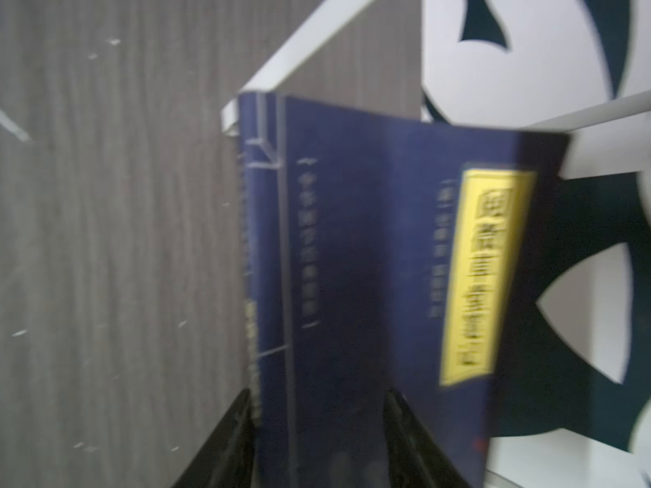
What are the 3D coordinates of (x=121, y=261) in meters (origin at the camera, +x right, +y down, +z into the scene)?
(-0.101, 0.008, 0.136)

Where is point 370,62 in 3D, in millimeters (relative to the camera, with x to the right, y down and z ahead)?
(43, -161, 261)

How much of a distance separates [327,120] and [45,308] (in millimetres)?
142

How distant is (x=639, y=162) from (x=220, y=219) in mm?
340

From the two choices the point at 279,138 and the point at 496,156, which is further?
the point at 496,156

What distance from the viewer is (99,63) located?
5.10 inches

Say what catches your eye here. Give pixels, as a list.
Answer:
- navy book [353, 253]

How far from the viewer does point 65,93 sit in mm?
122

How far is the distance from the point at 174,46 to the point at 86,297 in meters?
0.130

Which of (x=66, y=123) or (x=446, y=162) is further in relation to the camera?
(x=66, y=123)

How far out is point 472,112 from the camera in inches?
12.73

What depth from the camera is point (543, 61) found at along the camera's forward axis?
0.902 feet

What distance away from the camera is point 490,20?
30.6cm

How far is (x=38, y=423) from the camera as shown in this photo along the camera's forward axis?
0.117 m

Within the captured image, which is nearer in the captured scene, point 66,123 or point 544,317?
point 66,123

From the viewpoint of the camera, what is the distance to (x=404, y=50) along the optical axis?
297 mm

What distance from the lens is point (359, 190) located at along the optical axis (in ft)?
0.278

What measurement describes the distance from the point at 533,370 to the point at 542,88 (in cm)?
27.3
